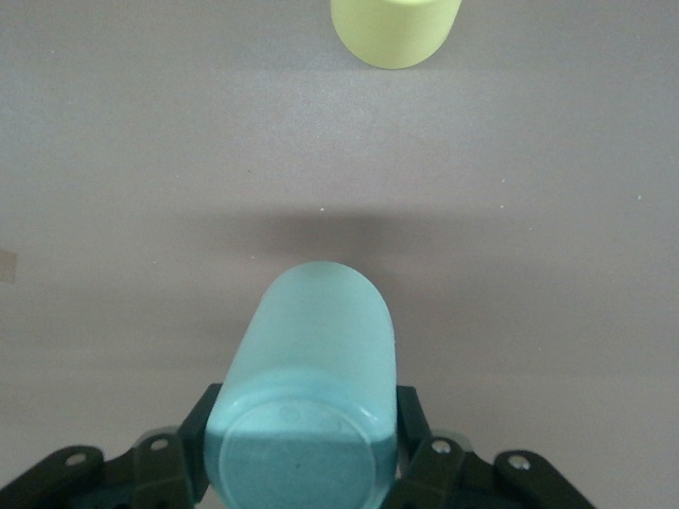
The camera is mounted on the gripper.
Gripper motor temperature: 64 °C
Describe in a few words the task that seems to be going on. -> Picking up or moving cups
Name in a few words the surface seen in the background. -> A plain greyish surface
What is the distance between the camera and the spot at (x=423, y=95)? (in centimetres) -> 25.6 centimeters, roughly.
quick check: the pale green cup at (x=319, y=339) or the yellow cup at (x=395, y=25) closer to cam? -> The pale green cup sits closer.
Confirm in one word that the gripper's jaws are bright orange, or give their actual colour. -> Black
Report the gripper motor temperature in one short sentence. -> The gripper motor temperature is 64 °C.
